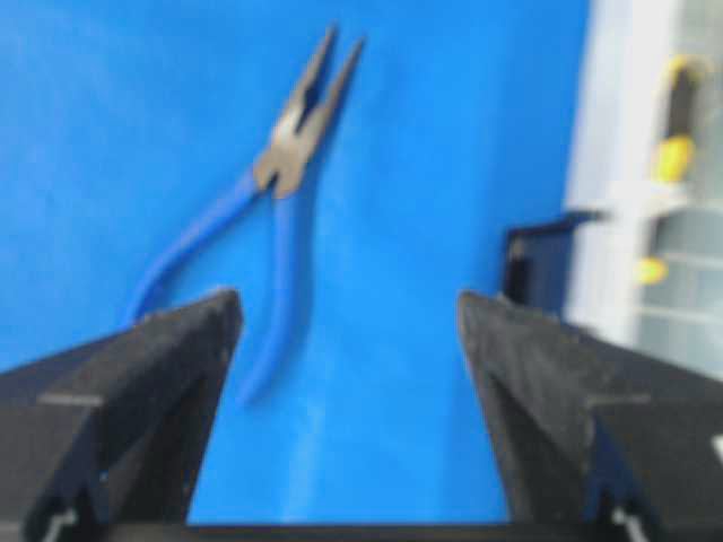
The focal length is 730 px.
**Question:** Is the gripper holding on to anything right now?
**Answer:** No, the gripper is open and isn't holding anything.

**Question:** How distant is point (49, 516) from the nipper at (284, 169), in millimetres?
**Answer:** That's roughly 211 mm.

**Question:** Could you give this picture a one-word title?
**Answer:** Workbench

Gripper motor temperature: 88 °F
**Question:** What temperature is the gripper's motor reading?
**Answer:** The gripper motor is reading 88 °F.

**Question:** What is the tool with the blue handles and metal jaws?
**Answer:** A pair of pliers

